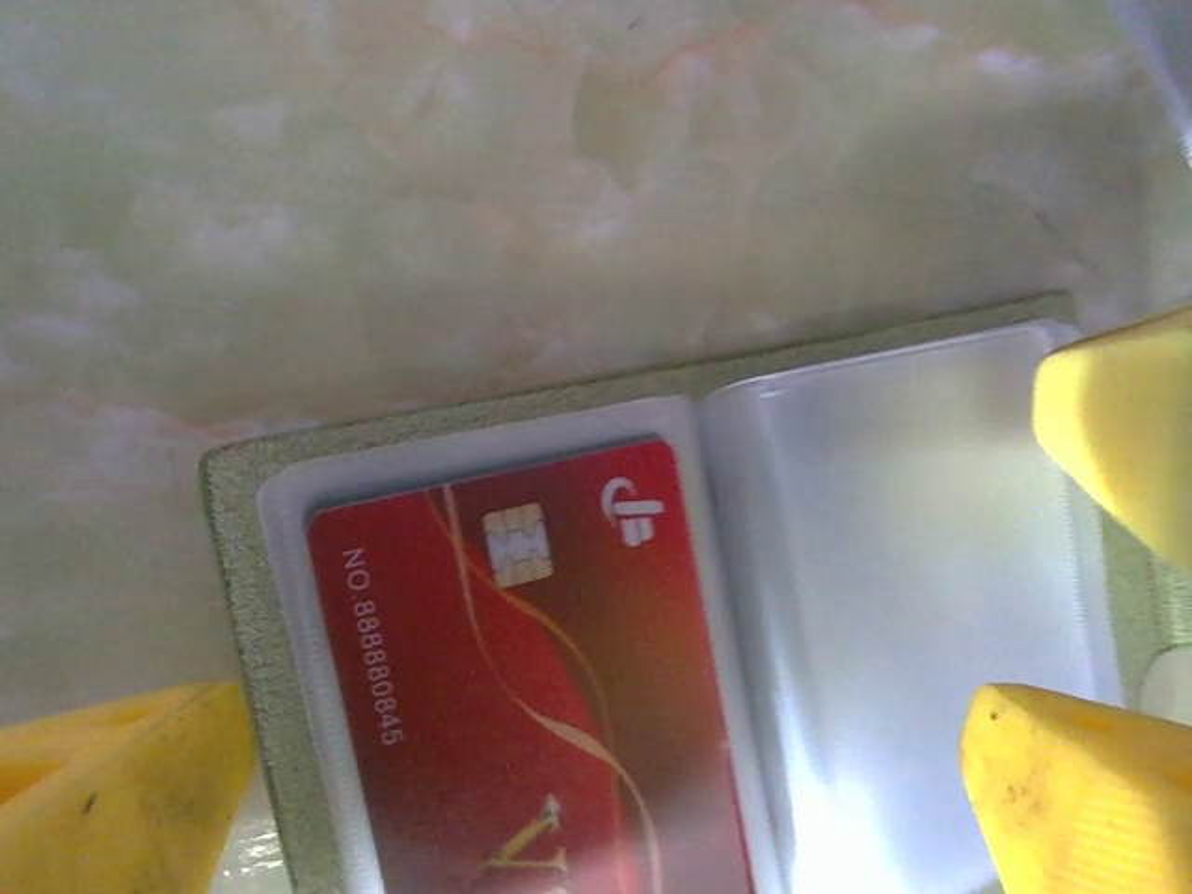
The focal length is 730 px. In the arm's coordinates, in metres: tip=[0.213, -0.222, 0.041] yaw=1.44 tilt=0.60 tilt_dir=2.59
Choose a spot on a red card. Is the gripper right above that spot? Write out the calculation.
Red card: at (514, 613)
Where the gripper would land: (581, 651)
Error right in the image ≈ -0.010 m
Error up in the image ≈ 0.006 m
Image right, in the arm's axes = (cos(yaw), sin(yaw)) = (cos(1.44), sin(1.44)) = (0.130, 0.991)
Image up, in the arm's axes = (-sin(yaw), cos(yaw)) = (-0.991, 0.130)
Move = error right · image right + error up · image up = -0.010 · (0.130, 0.991) + 0.006 · (-0.991, 0.130) = (-0.007, -0.009) m
New position = tip + move = (0.213, -0.222) + (-0.007, -0.009) = (0.206, -0.231) m
Distance to move = √((-0.007)² + (-0.009)²) = 0.011 m
Lined up (within 0.02 m)? 0.011 < 0.02, so yes
